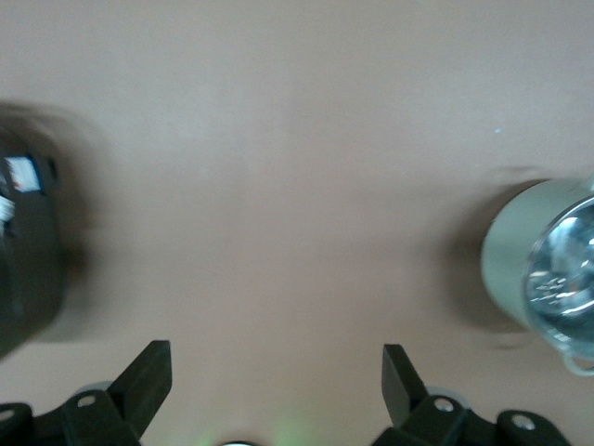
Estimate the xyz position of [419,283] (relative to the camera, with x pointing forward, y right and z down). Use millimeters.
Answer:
(621, 208, 98)

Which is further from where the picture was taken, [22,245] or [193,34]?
[193,34]

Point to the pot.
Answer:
[543,269]

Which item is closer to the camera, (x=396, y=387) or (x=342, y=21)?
(x=396, y=387)

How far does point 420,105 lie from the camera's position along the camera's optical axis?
0.562 metres

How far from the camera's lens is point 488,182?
58.4 centimetres

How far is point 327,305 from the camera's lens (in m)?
0.632

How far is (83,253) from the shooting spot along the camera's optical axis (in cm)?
62.1

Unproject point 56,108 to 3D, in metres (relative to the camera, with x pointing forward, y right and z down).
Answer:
(0.570, -0.390, -0.190)

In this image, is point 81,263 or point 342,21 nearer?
point 342,21

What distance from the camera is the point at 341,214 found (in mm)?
599

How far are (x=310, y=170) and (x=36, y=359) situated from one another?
61.5 centimetres

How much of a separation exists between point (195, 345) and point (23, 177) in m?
0.379

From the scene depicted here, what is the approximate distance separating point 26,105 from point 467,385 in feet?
2.937

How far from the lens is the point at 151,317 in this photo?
0.644 m

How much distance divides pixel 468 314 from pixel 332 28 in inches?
20.69

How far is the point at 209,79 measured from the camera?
22.01 inches

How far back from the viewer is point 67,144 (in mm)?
582
